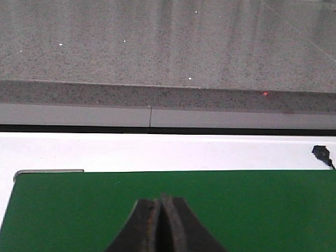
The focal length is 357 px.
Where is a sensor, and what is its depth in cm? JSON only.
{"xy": [321, 153], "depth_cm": 61.0}
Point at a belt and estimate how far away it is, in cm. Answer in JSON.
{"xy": [143, 221], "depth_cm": 10.2}
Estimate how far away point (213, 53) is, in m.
0.711
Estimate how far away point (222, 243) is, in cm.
36.3
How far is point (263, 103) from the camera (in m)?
0.612
